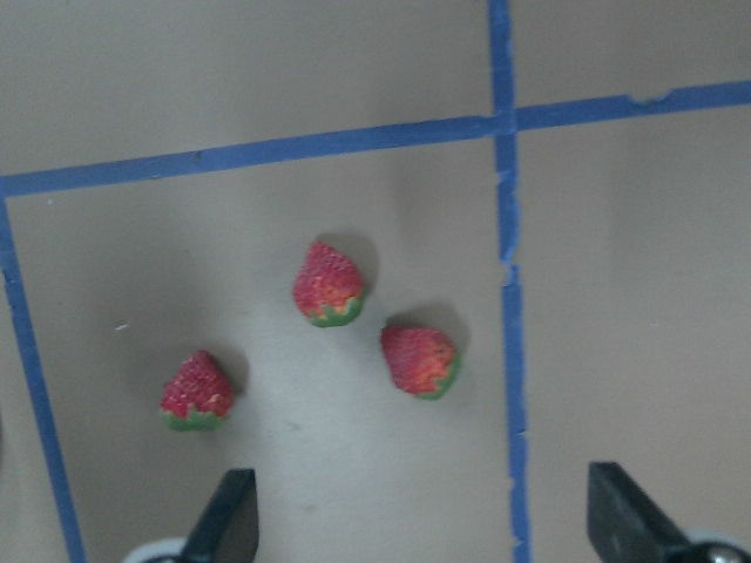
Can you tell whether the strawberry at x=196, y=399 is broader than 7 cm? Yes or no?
No.

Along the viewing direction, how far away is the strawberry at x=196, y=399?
24.9 cm.

